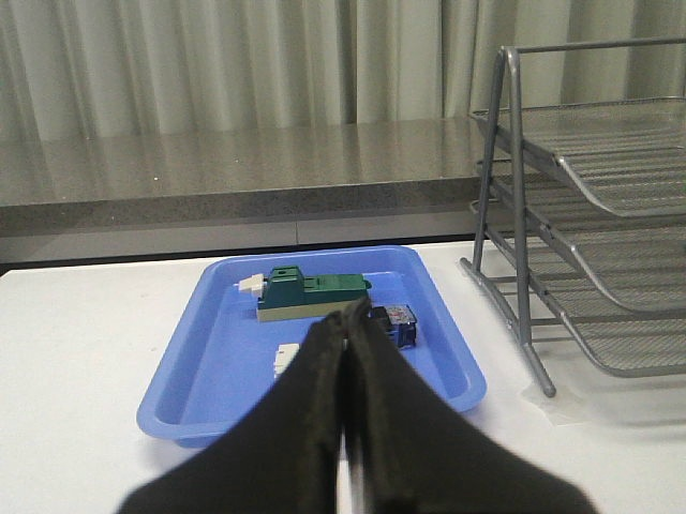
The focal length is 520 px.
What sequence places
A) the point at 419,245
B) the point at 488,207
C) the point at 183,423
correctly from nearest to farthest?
the point at 183,423, the point at 488,207, the point at 419,245

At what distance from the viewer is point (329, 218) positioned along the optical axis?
74.7 centimetres

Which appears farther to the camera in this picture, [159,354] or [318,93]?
[318,93]

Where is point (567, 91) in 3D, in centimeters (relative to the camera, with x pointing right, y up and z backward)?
(53.7, 34.0, -127.1)

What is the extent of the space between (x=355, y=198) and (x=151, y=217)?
28.5 cm

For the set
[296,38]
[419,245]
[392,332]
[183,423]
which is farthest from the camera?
[296,38]

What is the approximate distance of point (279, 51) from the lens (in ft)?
3.940

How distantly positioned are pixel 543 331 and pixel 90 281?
56.1 centimetres

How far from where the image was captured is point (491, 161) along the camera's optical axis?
542 mm

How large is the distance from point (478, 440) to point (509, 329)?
0.469m

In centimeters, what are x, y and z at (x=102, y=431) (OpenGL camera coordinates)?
(-19.2, -15.7, -42.1)

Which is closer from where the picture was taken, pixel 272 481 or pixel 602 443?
pixel 272 481

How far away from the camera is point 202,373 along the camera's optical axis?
478 millimetres

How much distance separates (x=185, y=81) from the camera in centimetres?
127.2

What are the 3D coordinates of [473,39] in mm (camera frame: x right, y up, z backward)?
(297, 446, -1213)

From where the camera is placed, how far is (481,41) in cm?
120.9

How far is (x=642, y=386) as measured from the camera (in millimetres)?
430

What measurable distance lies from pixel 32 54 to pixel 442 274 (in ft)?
3.465

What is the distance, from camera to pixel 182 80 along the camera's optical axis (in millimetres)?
1266

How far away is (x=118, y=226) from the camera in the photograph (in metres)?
0.740

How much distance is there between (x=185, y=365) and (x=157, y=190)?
36.7 centimetres

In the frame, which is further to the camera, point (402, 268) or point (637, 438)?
point (402, 268)

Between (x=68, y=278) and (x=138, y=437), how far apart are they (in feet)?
1.239
